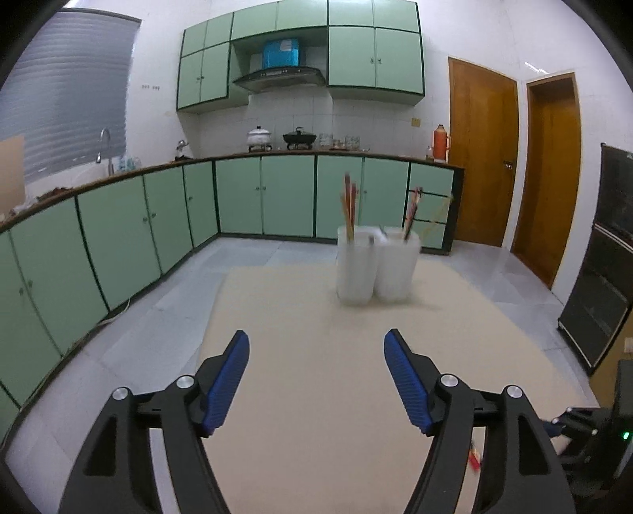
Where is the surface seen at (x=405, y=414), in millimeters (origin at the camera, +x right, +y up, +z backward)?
(105, -172, -236)

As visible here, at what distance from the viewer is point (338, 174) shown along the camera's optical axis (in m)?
1.797

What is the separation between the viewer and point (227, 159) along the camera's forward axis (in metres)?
1.872

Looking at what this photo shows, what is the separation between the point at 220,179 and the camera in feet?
6.449

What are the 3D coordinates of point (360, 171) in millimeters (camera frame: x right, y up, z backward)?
(339, 758, -1753)

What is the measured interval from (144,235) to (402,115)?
94.24 inches

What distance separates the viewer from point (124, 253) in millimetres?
1090

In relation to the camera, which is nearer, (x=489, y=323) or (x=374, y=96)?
(x=489, y=323)

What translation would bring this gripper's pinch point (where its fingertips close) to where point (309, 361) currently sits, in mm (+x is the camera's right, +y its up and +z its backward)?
(-9, -93, -188)

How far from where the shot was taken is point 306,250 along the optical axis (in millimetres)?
1954

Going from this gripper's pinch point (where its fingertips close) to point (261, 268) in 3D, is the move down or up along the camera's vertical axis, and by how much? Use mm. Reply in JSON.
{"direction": "up", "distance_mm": 36}

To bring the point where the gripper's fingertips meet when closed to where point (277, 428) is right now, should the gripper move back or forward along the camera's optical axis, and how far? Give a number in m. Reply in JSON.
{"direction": "forward", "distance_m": 0.092}

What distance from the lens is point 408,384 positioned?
8.3cm

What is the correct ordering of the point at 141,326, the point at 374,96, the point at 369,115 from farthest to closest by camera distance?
1. the point at 369,115
2. the point at 374,96
3. the point at 141,326

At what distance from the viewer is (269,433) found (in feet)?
0.708

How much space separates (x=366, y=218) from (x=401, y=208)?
30.3cm

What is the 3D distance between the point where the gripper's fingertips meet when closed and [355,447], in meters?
0.174

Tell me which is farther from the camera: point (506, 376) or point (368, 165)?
point (368, 165)

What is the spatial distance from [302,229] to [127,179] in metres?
1.445

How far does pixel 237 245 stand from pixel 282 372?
1.887 metres

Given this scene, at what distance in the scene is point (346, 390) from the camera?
0.275 meters

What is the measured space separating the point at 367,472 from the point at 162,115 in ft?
8.934

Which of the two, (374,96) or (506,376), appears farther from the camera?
(374,96)

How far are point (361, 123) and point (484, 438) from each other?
2459 mm

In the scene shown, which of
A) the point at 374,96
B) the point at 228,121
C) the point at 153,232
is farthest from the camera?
the point at 228,121

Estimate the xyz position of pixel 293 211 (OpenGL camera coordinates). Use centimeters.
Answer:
(-19.1, 48.8, -200.3)

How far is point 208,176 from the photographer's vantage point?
6.210 ft
